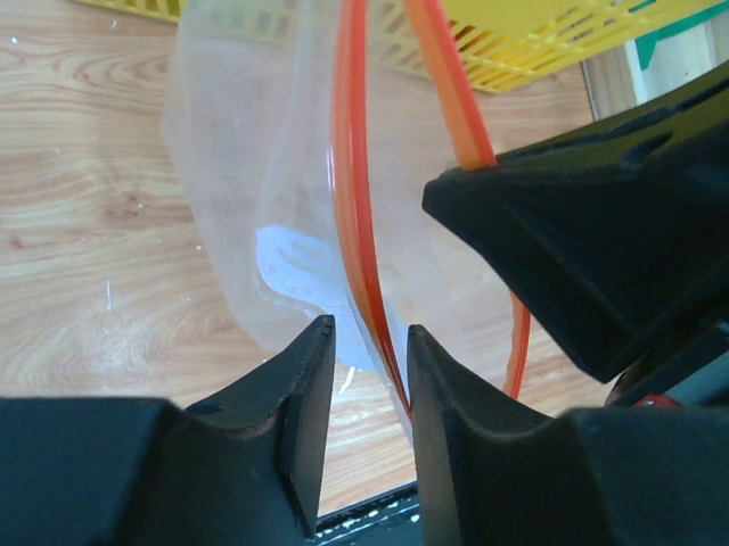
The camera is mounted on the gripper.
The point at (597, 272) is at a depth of 11.0 cm.
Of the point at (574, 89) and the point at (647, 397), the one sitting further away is the point at (574, 89).
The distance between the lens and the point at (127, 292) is 32.4 cm.
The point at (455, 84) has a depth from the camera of 12.4 cm.
